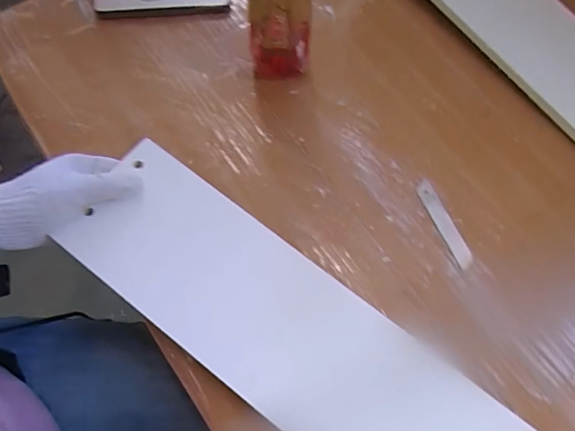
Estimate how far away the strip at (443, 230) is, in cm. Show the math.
Opposite edges: (420, 182), (469, 268)
Physical size ≈ 10.2 cm
Size in pixels = √((469 − 420)² + (268 − 182)²) = 99 px
Focal length ≈ 420 px
Depth = focal length × physical size / size in pixels = 420 × 10.2 / 99 = 43.3 cm
